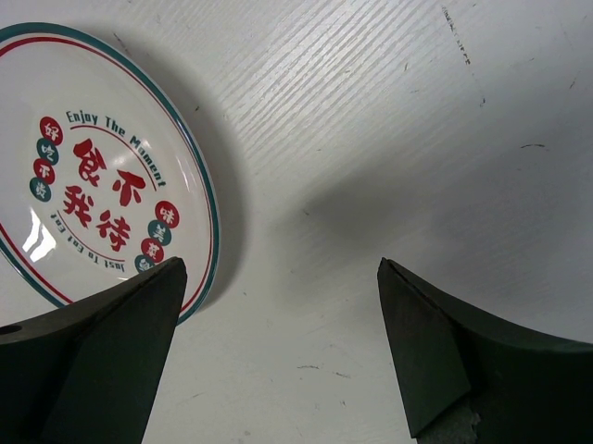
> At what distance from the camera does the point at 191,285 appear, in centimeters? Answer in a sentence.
From the viewpoint of this photo, the point at 191,285 is 23.9 cm away.
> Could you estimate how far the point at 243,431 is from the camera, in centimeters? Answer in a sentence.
The distance from the camera to the point at 243,431 is 30.7 cm.
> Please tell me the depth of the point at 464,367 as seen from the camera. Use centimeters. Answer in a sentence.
The point at 464,367 appears at a camera distance of 7.5 cm.
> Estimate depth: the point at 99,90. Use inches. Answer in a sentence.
Along the camera's viewing axis, the point at 99,90 is 8.6 in out.
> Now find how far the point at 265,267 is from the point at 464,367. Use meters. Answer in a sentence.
The estimated distance from the point at 265,267 to the point at 464,367 is 0.167 m.
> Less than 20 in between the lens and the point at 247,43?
yes
